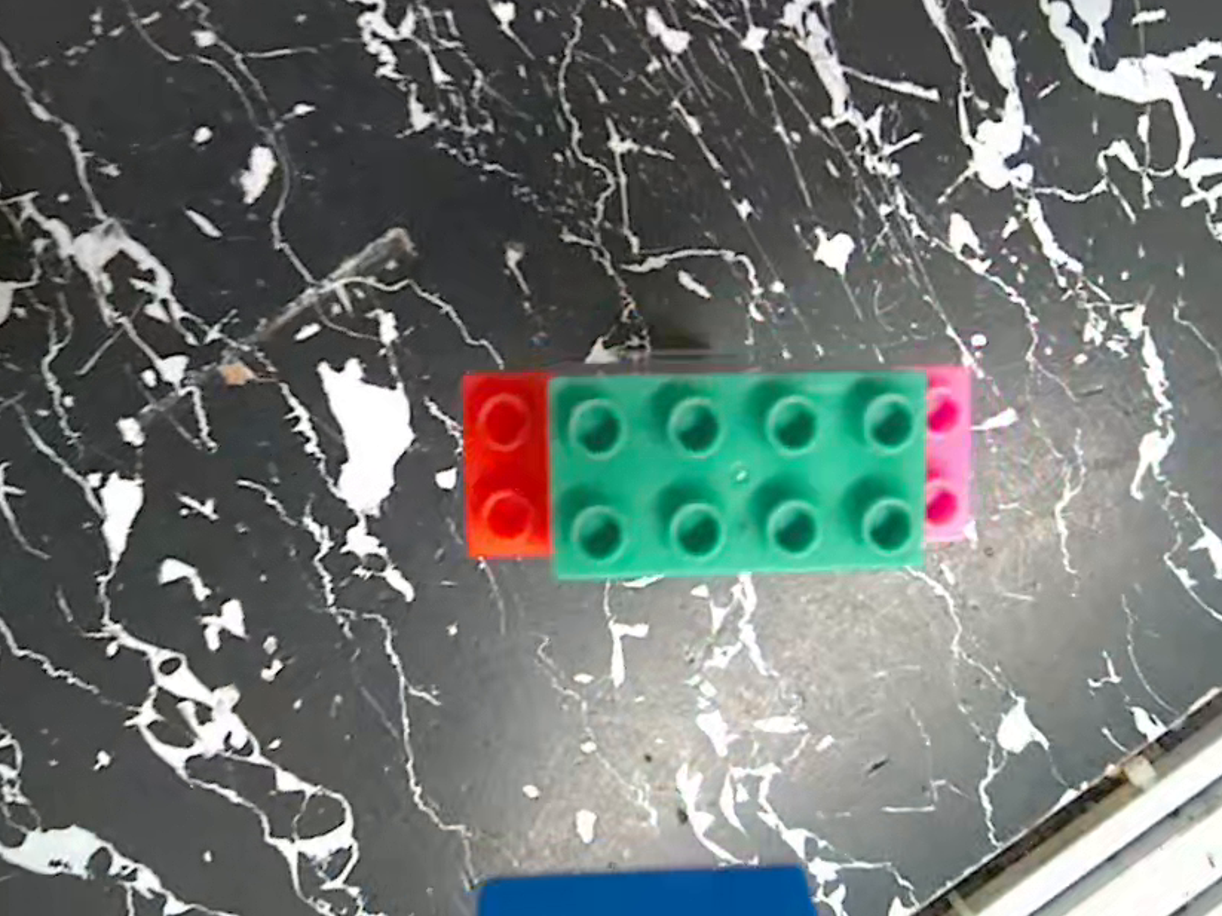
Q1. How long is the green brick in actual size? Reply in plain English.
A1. The object referred to as the green brick is roughly 6.1 cm long.

